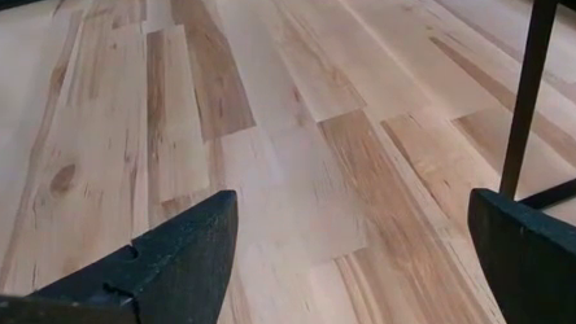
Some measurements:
The camera sees pixel column 292, row 281 at a depth of 0.238 m.
The Euclidean distance from pixel column 304, row 319 to pixel column 361, row 105 measures 0.177 m.
Relative to the camera, pixel column 136, row 255 sits at a depth of 0.073 m.
The estimated depth of pixel column 506, row 302 from the camera is 0.087 m.
For pixel column 313, row 241 versus pixel column 361, row 105, the deeper object is pixel column 361, row 105.
How much farther pixel column 314, row 88 is than pixel column 304, row 319 from the camera: 0.140 m.
